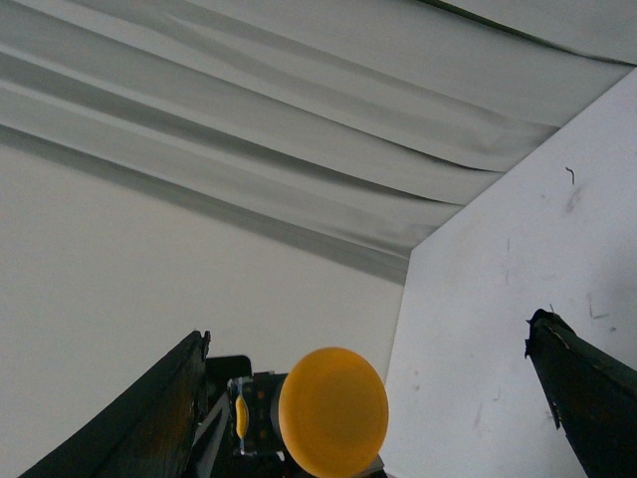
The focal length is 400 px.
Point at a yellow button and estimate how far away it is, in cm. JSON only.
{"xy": [332, 402], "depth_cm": 11.4}
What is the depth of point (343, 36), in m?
0.444
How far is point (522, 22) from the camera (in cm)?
38.9
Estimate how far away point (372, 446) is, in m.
0.112
